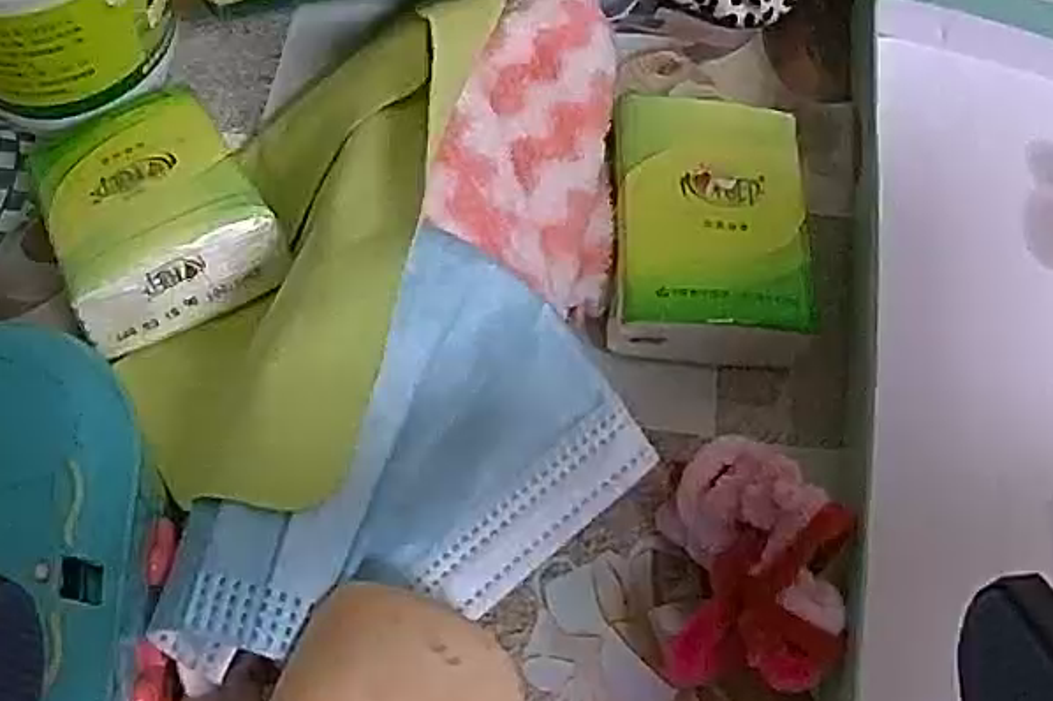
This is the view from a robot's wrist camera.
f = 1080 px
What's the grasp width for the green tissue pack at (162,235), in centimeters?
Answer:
4.5
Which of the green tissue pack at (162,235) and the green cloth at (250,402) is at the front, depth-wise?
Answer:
green cloth
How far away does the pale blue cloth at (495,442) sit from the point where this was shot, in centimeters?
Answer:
20.4
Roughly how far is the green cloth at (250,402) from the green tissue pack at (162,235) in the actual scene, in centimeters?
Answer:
5.2
